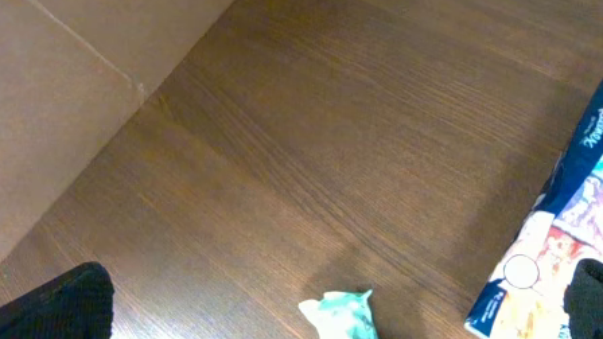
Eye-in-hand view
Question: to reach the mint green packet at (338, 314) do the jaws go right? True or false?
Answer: False

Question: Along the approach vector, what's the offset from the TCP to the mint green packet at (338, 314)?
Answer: 0.198 meters.

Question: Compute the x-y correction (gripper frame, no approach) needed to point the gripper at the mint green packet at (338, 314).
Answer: 0.015 meters to the left; 0.235 meters down.

